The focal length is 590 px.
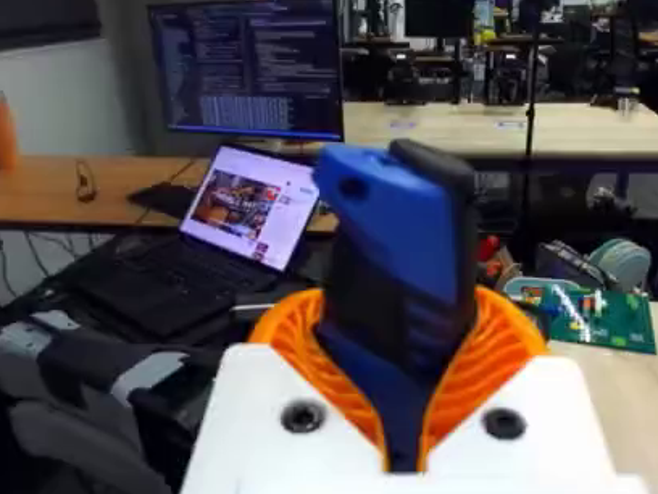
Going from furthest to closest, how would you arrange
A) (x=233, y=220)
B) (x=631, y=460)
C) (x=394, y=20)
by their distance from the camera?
(x=394, y=20)
(x=233, y=220)
(x=631, y=460)

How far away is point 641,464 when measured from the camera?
56.5 centimetres

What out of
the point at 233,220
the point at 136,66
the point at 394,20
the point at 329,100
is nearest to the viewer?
the point at 233,220

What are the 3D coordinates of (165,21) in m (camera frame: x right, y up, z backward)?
(-0.550, 0.766, -2.077)

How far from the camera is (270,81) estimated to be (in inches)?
78.94

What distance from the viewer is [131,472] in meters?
0.438

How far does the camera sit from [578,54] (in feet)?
13.375

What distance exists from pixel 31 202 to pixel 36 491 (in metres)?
0.883

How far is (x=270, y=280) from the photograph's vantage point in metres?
1.062

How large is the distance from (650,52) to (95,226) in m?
4.427

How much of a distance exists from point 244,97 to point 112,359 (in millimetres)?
1744

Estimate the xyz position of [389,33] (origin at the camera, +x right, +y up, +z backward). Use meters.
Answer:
(0.505, 1.771, -4.863)

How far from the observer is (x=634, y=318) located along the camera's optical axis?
0.812 meters

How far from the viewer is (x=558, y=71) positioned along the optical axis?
4197 millimetres

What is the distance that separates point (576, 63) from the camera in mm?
4083

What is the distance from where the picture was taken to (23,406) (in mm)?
502

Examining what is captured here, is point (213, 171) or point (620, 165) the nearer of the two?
point (213, 171)

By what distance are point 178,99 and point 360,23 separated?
3079 millimetres

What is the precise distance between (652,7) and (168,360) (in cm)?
576.3

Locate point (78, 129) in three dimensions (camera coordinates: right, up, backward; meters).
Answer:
(-1.293, 0.609, -3.225)

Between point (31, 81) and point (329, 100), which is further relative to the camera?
point (31, 81)

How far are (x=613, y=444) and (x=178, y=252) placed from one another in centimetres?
87.1

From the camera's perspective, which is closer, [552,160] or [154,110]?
[552,160]
